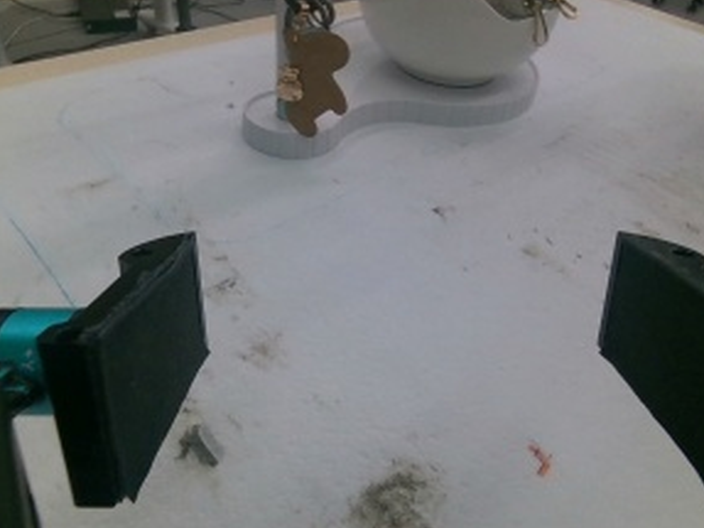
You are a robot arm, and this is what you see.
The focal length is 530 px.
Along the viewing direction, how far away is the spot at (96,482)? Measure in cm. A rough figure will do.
7 centimetres
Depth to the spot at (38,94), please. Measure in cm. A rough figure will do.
33 centimetres
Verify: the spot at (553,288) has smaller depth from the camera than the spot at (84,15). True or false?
true
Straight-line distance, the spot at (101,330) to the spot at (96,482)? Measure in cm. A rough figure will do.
2 centimetres
